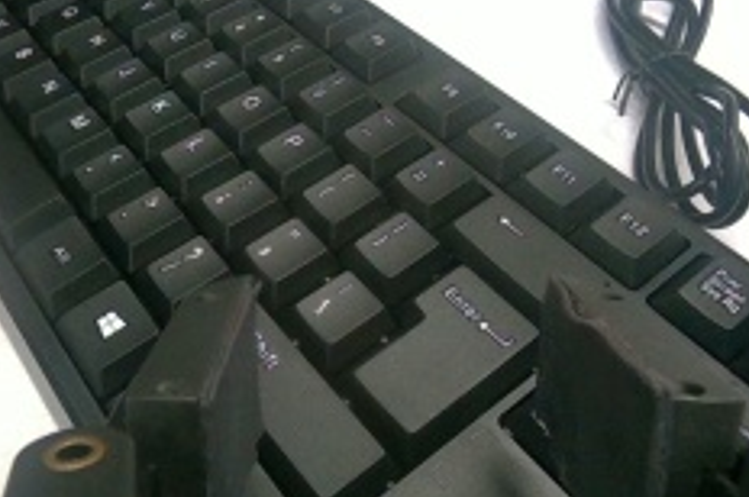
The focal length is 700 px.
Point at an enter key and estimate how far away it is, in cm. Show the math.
Pixel: (460, 359)
Edges: (373, 417), (508, 307)
Apparent span = √((508 − 373)² + (417 − 307)²) = 174 px
Physical span ≈ 3.4 cm
Depth = focal length × physical span / apparent span = 700 × 3.4 / 174 = 13.7 cm
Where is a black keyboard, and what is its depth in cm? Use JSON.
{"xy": [185, 124], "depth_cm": 17.6}
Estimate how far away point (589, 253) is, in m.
0.15
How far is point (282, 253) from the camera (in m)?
0.15
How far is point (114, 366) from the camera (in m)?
0.14
